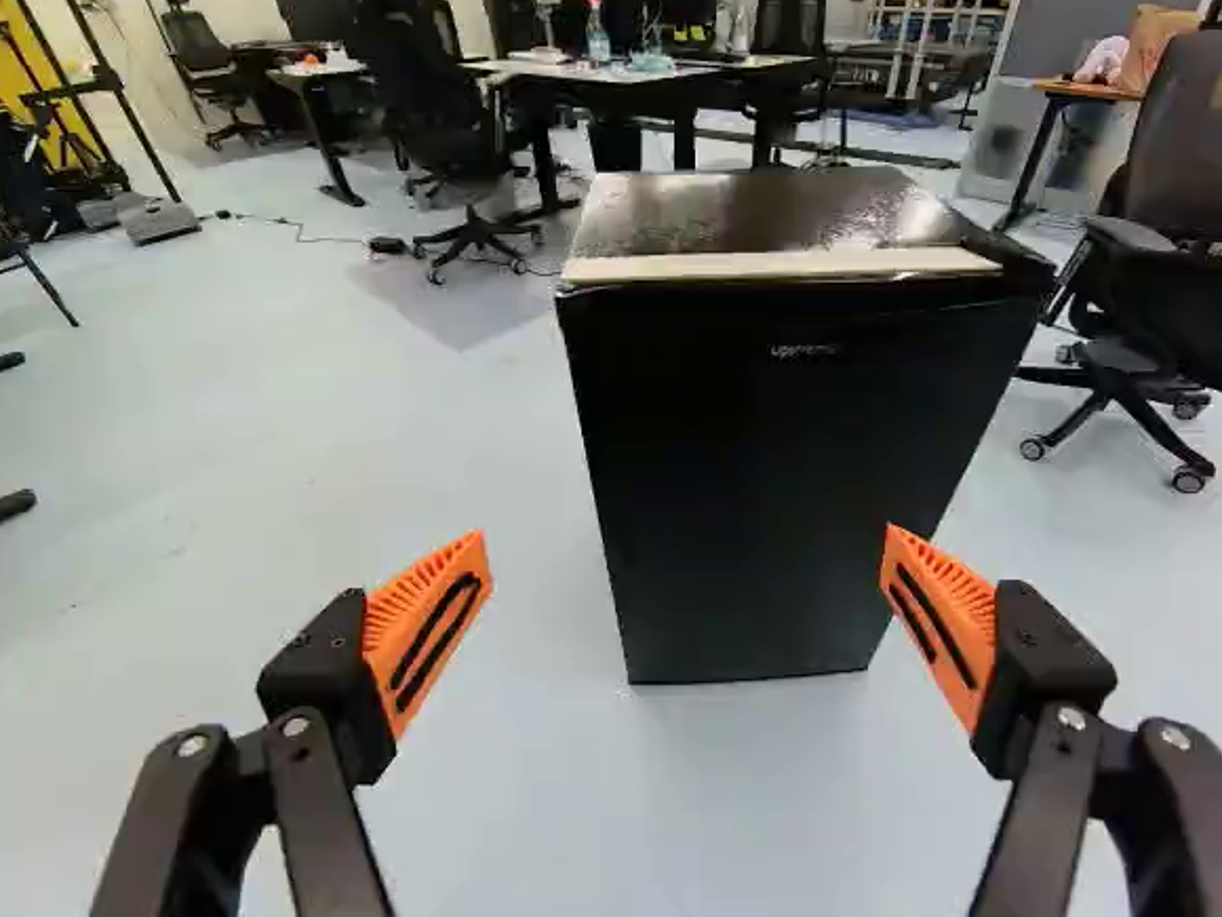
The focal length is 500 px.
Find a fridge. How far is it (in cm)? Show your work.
Location: (761, 464)
Endpoints: (583, 431), (993, 415)
Size in the image = √((993 − 583)² + (431 − 415)²) = 410 px
True size ≈ 46.1 cm
Depth = focal length × true size / size in the image = 500 × 46.1 / 410 = 56.2 cm
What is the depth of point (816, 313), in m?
0.475
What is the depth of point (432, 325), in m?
2.090
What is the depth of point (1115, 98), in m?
2.129
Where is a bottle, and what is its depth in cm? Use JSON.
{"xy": [601, 32], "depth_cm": 214.7}
